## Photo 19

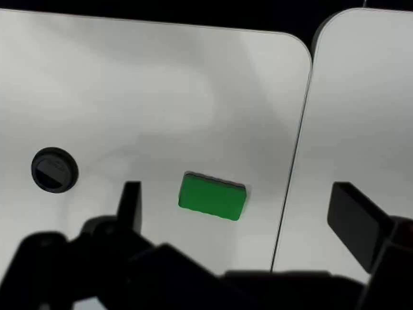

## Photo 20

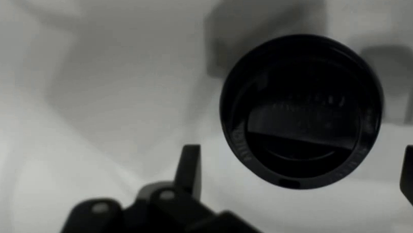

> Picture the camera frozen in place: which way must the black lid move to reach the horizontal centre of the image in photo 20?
left
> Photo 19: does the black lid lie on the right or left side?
left
